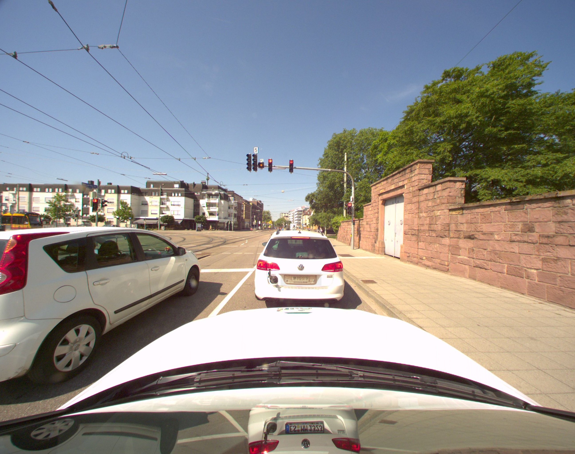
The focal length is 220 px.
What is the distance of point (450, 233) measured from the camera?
20.8 feet

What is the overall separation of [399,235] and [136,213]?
247 ft

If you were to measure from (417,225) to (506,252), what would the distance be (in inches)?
129

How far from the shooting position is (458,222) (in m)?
6.10

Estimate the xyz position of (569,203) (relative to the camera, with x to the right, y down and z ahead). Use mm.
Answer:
(4666, -374, 3615)

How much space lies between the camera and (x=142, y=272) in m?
3.22

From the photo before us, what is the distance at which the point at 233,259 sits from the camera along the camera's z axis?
9.98 meters

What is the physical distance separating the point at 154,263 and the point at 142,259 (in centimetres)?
26

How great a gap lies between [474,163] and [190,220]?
71569 millimetres

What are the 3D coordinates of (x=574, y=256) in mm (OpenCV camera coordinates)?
(4686, 498, 3563)

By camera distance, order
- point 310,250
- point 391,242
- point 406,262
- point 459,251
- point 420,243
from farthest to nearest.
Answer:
point 391,242 → point 406,262 → point 420,243 → point 459,251 → point 310,250

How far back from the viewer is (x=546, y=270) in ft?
12.9

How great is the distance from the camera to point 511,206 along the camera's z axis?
15.0ft

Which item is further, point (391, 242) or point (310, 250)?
point (391, 242)

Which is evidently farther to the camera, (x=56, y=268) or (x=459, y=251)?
(x=459, y=251)

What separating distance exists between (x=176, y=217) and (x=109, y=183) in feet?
80.1

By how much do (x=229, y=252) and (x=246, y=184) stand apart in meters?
10.1

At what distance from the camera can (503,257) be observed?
4.78m

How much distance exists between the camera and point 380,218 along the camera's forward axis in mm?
11596

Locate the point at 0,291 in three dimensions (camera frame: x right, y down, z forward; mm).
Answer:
(-2475, 552, 1830)

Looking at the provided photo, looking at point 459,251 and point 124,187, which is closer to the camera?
point 459,251

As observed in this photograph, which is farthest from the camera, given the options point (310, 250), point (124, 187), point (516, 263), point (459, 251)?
point (124, 187)

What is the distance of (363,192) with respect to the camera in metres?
19.5
